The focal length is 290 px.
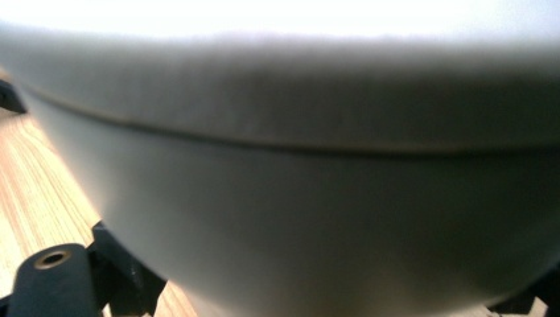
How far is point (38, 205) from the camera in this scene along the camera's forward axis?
19.1 centimetres

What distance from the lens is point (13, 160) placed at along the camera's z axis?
0.739ft

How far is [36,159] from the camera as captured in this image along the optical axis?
227 mm

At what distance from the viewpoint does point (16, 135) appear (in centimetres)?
25.1

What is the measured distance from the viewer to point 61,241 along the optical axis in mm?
171

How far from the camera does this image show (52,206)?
191 mm

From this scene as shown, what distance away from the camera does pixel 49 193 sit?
0.655 ft
